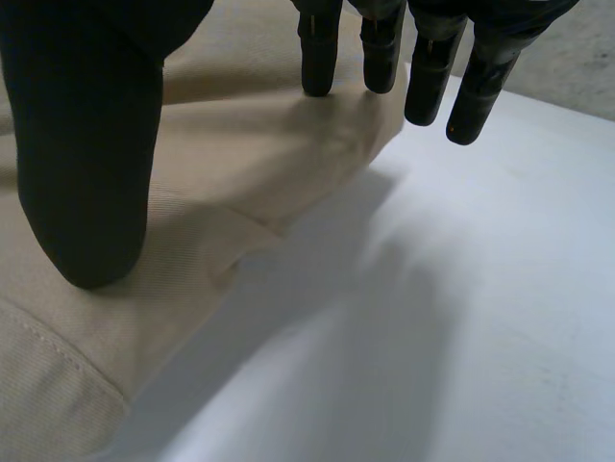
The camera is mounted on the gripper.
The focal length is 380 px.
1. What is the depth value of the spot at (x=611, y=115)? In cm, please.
Around 55.2 centimeters
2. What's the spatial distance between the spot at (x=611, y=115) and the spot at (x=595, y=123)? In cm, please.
Around 4.7 centimeters
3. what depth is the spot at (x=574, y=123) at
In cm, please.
Around 52.6 centimeters
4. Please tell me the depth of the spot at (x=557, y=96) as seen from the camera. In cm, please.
Around 58.1 centimeters
